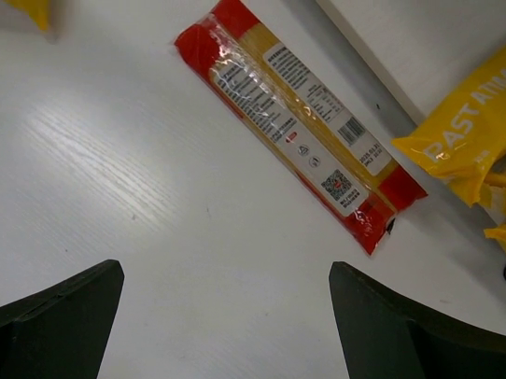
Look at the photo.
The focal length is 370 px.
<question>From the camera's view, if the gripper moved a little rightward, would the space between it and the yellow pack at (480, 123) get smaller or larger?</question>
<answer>smaller</answer>
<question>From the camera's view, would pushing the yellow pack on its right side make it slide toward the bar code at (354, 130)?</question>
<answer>yes</answer>
